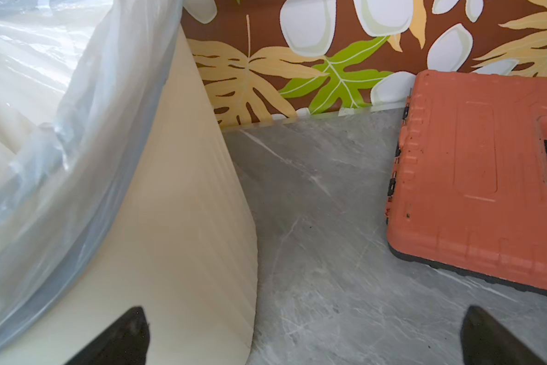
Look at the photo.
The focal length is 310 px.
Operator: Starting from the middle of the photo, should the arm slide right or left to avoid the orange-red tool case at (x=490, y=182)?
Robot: left
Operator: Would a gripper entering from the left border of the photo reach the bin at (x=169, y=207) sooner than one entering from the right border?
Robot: yes
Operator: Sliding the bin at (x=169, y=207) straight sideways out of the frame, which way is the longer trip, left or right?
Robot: right
